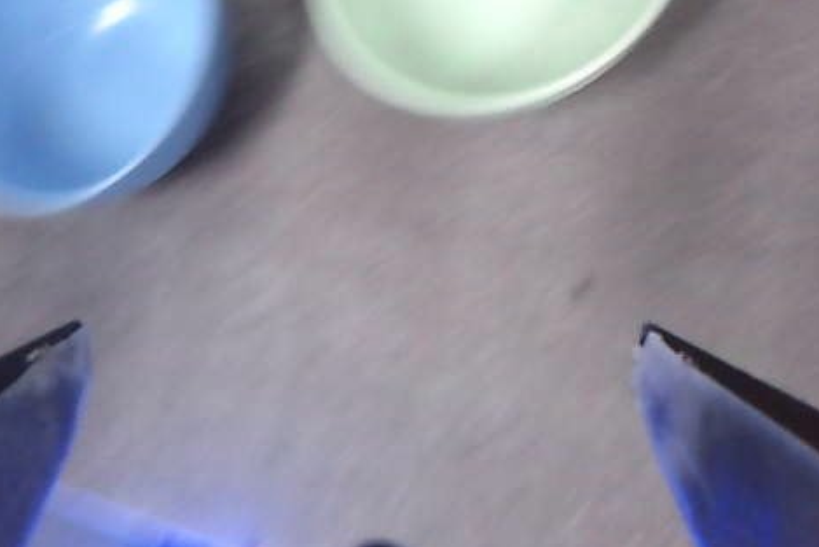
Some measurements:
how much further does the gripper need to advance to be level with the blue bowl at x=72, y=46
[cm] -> approximately 28.0 centimetres
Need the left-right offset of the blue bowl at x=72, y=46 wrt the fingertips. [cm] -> left by 14.6 centimetres
